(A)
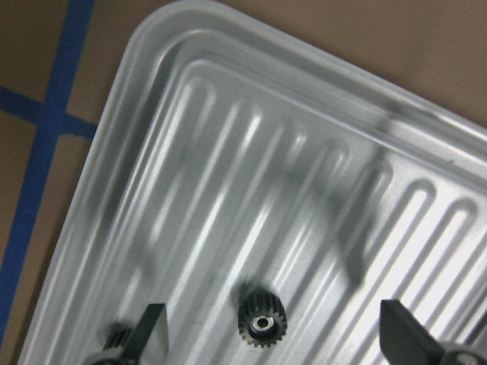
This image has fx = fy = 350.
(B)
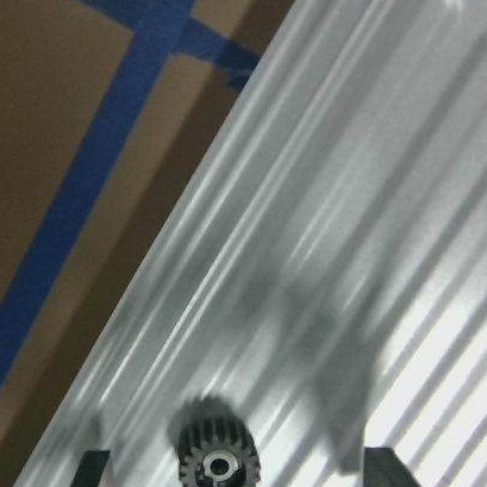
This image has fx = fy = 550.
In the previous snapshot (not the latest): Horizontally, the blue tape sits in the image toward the left.
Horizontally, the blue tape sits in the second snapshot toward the left.
